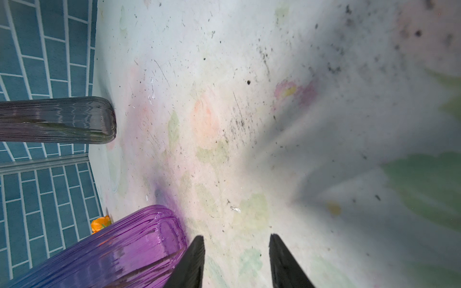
Input: Which way should I jog the tool to line it up with the dark vase at (66, 120), left or right?
Output: left
Input: Tell me the along-axis distance from the gripper's tips to the dark vase at (66, 120). (Unit: cm) Just the number.
Output: 26.4
